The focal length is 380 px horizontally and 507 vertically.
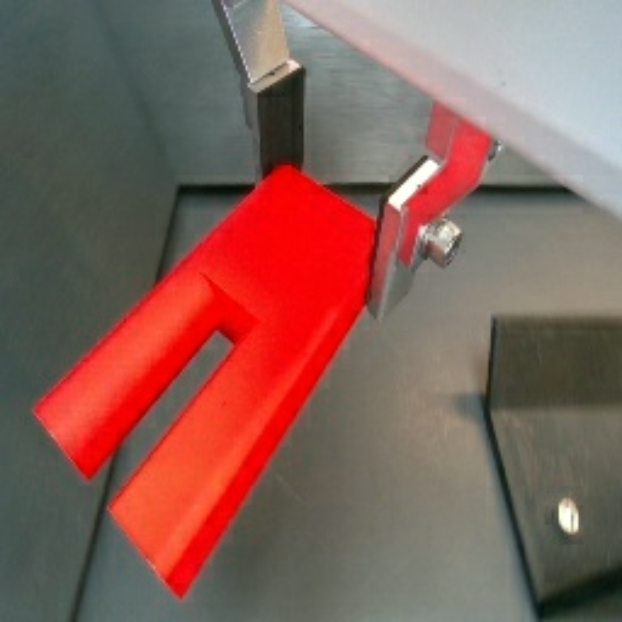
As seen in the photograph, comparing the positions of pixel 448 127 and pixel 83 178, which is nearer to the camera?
pixel 448 127

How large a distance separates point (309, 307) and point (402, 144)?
0.215m

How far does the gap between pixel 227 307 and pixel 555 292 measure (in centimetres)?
24.5

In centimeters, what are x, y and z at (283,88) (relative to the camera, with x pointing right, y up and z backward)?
(-0.8, 6.3, -14.3)

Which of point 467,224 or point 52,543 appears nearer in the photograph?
point 52,543

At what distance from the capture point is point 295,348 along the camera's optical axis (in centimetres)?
11.3

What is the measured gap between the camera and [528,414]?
8.32 inches

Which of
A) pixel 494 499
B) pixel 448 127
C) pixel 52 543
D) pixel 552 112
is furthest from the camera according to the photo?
pixel 494 499

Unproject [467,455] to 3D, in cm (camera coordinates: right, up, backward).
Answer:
(9.0, -5.8, -20.7)

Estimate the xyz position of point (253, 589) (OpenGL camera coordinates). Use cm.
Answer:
(-2.3, -9.6, -17.6)

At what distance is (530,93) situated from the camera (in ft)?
0.189

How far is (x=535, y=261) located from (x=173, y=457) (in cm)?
27.9

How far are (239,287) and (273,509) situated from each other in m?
0.108

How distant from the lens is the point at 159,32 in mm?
287

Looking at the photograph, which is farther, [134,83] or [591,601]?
[134,83]

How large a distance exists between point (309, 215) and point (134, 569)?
0.492 ft

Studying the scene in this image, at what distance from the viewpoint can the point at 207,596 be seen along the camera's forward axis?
0.174 metres

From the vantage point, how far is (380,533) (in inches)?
7.42

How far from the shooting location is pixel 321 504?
0.195 metres

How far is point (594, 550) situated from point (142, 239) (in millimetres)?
285

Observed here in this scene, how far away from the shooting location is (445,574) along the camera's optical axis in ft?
0.590

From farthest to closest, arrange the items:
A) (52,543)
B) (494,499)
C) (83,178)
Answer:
(83,178) → (494,499) → (52,543)

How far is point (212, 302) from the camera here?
12.3 centimetres
